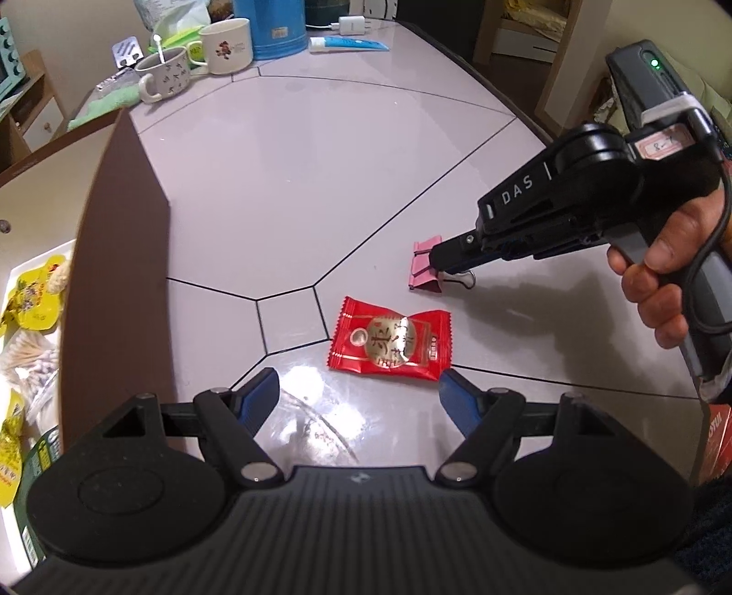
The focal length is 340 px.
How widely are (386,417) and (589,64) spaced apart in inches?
83.52

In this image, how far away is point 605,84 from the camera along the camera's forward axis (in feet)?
4.303

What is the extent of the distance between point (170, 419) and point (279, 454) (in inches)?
4.80

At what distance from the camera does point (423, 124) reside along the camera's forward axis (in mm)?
371

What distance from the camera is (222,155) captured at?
0.329m

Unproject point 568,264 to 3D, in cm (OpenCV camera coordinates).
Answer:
(19.7, -2.5, 27.8)

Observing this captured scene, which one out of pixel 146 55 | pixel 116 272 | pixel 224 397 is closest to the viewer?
pixel 224 397

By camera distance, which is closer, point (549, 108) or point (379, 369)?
point (379, 369)

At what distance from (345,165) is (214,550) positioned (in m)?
0.330

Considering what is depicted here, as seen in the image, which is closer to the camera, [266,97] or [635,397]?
[635,397]

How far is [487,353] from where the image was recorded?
0.232 metres

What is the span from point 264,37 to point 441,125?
13.44 inches

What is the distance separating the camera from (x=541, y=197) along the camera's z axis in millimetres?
132

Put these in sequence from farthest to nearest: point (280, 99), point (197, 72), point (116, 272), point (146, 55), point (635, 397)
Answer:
point (146, 55) > point (197, 72) > point (280, 99) > point (635, 397) > point (116, 272)

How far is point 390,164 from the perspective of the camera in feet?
1.075

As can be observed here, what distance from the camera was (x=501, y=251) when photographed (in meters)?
0.196

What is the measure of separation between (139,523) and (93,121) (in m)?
0.284

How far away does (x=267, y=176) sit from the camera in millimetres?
312

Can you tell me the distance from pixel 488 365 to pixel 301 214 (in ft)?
0.642

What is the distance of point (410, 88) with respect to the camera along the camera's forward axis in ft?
1.385

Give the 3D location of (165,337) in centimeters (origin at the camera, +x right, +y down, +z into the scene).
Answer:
(-14.0, 3.3, 21.5)

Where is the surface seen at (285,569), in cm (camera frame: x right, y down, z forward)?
(-1.1, 4.0, 3.6)

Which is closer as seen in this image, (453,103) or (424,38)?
(453,103)
